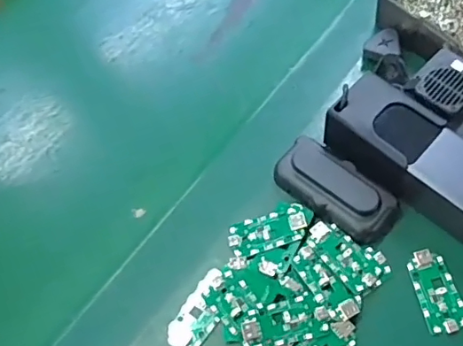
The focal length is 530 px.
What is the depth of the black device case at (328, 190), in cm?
44.1
